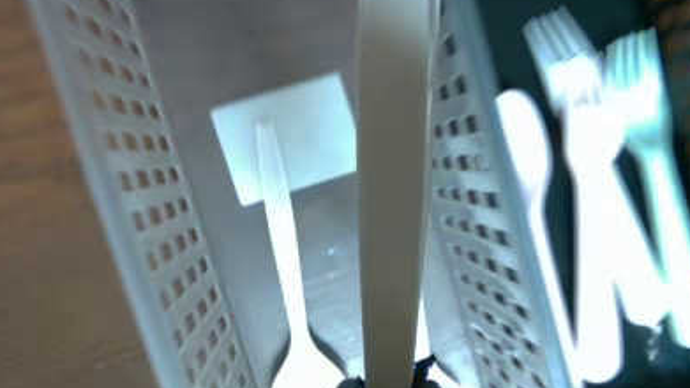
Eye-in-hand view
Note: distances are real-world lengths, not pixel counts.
(1) Distance between the spot at pixel <34, 170> and the spot at pixel <450, 96> please
Solution: 182 millimetres
(2) Could you check if the spot at pixel <242, 189> is closer to the camera than 100 millimetres? Reply YES or NO.
Solution: NO
(3) So how far is the spot at pixel <156, 186> from the spot at pixel <253, 260>?
Solution: 65 millimetres
(4) Looking at this photo, is the spot at pixel <487, 18> or the spot at pixel <450, 96> farther from where the picture was taken?
Solution: the spot at pixel <487, 18>
(5) How far does the camera sit from the spot at pixel <253, 260>?
Solution: 265 millimetres
(6) What is the depth value of the spot at pixel <436, 305>?
Solution: 269 millimetres
(7) dist the spot at pixel <242, 189> to the spot at pixel <436, 305>?
Solution: 105 millimetres
